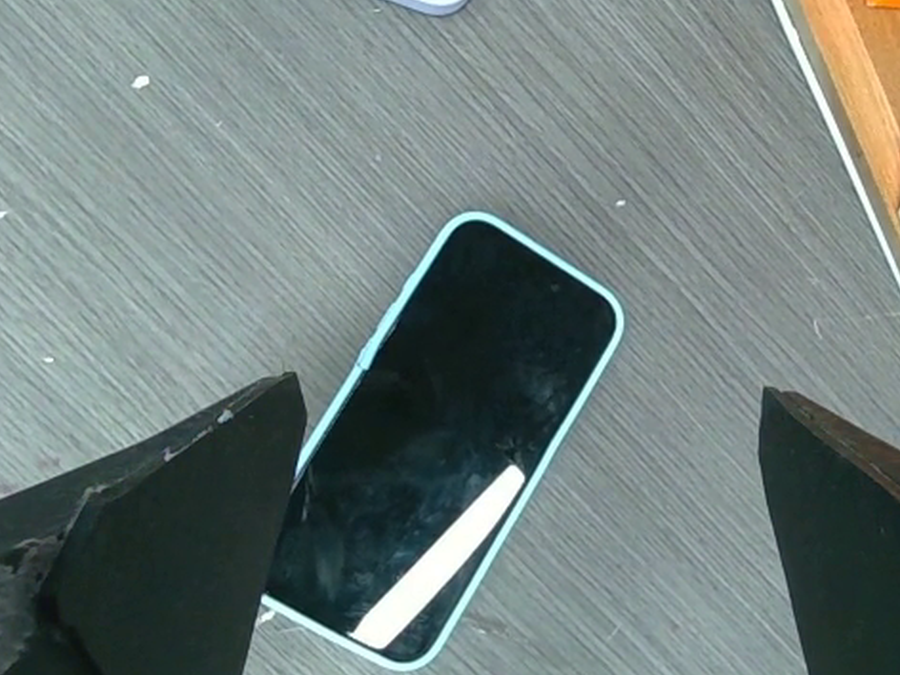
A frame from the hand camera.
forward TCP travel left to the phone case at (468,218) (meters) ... 0.127
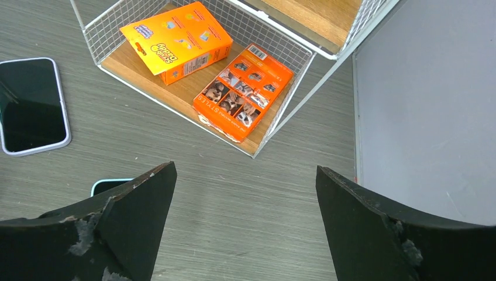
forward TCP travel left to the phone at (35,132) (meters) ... 0.146
